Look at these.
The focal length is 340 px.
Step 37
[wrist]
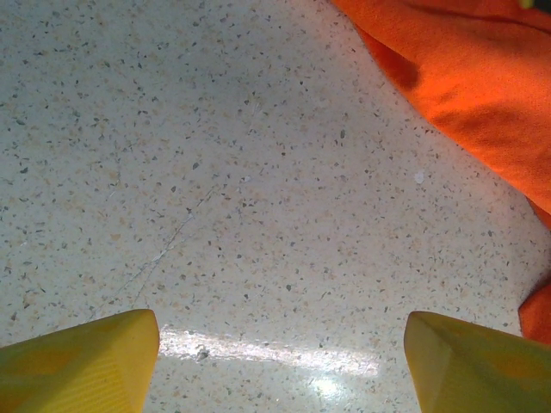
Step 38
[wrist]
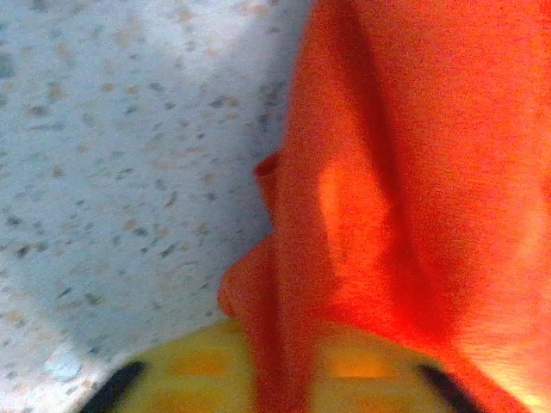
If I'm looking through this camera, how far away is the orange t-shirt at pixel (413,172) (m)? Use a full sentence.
The distance from the camera to the orange t-shirt at pixel (413,172) comes out to 0.081 m.
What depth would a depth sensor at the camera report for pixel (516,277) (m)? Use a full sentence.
The range from the camera to pixel (516,277) is 0.090 m.
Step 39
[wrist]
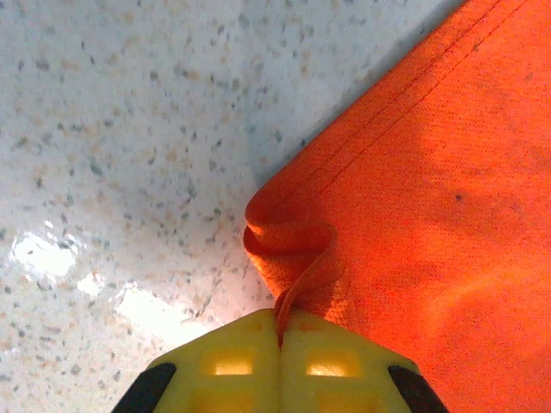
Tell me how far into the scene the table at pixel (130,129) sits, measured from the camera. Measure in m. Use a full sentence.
The depth at the table at pixel (130,129) is 0.098 m.
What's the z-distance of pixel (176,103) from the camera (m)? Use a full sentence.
From where the picture was taken, pixel (176,103) is about 0.098 m away.
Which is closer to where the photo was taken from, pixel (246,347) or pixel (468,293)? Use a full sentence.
Comparing pixel (246,347) and pixel (468,293), the smaller distance from the camera belongs to pixel (246,347).
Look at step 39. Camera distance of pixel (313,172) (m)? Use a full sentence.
The estimated depth of pixel (313,172) from the camera is 0.110 m.
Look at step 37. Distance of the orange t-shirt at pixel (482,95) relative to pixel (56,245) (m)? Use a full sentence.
The distance from pixel (56,245) to the orange t-shirt at pixel (482,95) is 0.268 m.
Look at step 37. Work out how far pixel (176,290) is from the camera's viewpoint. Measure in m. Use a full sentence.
Relative to the camera, pixel (176,290) sits at a depth of 0.203 m.
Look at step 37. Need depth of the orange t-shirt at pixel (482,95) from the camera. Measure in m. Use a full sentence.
Seen from the camera, the orange t-shirt at pixel (482,95) lies at a depth of 0.205 m.
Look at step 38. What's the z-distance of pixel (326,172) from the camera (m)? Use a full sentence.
The distance from the camera to pixel (326,172) comes out to 0.078 m.
